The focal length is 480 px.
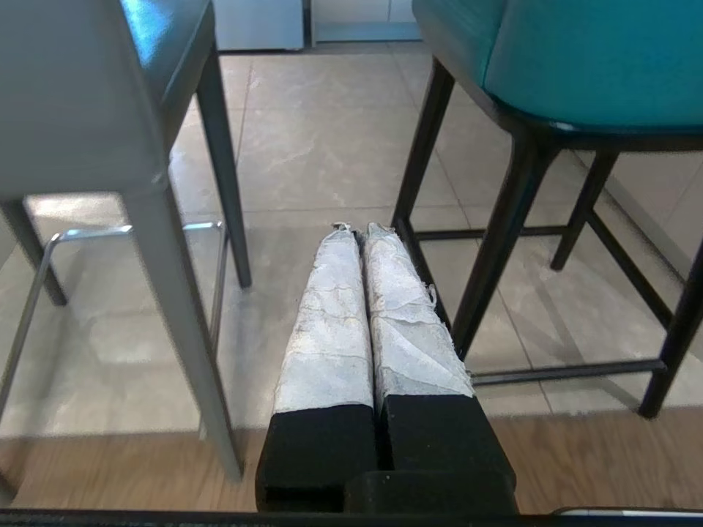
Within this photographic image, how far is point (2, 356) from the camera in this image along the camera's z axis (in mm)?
865

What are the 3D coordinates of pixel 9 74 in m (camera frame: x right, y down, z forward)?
(-0.223, -0.124, 0.291)

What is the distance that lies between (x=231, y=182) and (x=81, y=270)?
18.59 inches

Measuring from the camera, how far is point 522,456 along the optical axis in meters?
0.794

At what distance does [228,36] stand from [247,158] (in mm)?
851

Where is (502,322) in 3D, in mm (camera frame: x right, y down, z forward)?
(310, 122, 998)

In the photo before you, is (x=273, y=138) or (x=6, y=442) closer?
(x=6, y=442)

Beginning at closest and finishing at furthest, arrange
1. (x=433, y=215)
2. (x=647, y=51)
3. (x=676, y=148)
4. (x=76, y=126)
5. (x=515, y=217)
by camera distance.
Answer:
(x=76, y=126) → (x=647, y=51) → (x=676, y=148) → (x=515, y=217) → (x=433, y=215)

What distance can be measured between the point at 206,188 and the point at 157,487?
818 millimetres

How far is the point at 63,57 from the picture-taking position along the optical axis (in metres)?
0.291

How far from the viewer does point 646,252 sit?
1.164 metres

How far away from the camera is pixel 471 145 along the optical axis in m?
1.525

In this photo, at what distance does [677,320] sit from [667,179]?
473 mm

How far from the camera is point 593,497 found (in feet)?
2.495

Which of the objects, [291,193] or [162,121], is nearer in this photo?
[162,121]

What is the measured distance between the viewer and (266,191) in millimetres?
1303

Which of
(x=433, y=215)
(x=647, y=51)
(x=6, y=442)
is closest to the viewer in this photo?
(x=647, y=51)

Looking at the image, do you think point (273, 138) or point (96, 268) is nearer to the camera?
point (96, 268)

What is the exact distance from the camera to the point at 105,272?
3.379 ft

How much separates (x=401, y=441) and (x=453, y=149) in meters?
1.505

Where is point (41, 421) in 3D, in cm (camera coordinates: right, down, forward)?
(-53.7, 27.5, 77.2)

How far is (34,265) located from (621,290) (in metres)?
1.227

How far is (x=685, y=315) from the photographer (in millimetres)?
716
